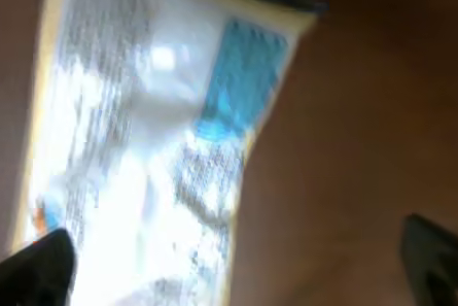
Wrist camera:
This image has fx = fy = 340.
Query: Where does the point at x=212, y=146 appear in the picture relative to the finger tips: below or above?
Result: In the picture, the point at x=212, y=146 is above the finger tips.
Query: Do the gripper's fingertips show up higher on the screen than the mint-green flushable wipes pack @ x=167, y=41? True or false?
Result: False.
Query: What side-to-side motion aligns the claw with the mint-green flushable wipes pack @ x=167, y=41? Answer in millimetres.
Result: About 33 millimetres to the left, I think.
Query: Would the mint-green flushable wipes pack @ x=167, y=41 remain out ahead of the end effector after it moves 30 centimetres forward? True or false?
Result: False
